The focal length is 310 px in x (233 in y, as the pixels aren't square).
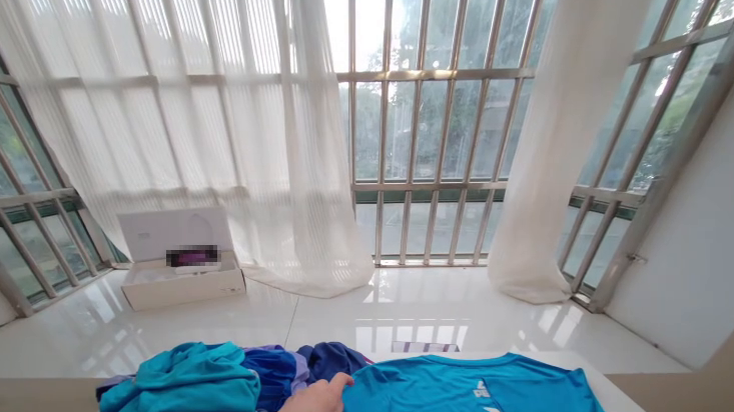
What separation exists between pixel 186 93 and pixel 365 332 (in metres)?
1.417

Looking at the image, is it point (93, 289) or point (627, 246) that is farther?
point (93, 289)

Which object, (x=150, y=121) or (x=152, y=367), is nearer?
(x=152, y=367)

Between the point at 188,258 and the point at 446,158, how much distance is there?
99.1 centimetres

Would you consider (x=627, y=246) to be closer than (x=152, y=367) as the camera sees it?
No

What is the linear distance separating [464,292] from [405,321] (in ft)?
1.113

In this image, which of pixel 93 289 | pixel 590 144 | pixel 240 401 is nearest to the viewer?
pixel 240 401

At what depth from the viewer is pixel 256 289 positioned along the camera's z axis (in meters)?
1.235

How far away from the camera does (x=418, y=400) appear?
1.477ft

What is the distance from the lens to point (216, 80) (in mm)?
1033

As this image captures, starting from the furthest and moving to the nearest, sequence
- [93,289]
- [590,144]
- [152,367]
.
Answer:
[93,289], [590,144], [152,367]

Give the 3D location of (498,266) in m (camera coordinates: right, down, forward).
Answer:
(0.466, 0.285, 1.099)

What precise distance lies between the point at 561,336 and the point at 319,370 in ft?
3.230

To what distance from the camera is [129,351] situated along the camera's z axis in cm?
132.0

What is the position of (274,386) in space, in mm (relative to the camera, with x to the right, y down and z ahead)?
(-134, 343, 376)

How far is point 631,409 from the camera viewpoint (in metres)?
0.458

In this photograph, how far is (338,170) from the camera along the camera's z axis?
42.70 inches

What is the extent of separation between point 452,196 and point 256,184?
710mm

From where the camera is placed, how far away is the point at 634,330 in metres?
0.780

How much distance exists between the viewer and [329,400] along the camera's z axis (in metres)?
0.323

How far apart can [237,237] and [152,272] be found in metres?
0.338

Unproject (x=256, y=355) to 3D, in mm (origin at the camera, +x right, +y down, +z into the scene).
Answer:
(-185, 325, 446)

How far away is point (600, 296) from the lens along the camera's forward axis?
0.907 meters
